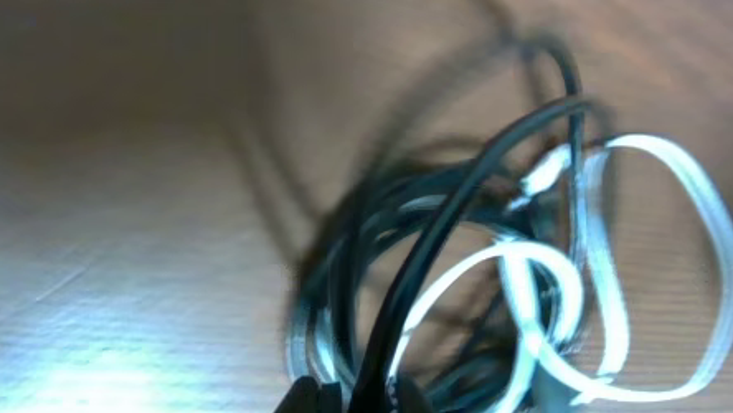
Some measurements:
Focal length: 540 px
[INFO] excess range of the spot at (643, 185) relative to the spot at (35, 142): 0.110 m.
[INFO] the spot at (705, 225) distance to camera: 0.264 m.
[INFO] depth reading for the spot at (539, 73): 0.199 m.
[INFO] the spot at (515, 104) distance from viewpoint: 0.196 m.
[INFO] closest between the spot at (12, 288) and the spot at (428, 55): The spot at (12, 288).
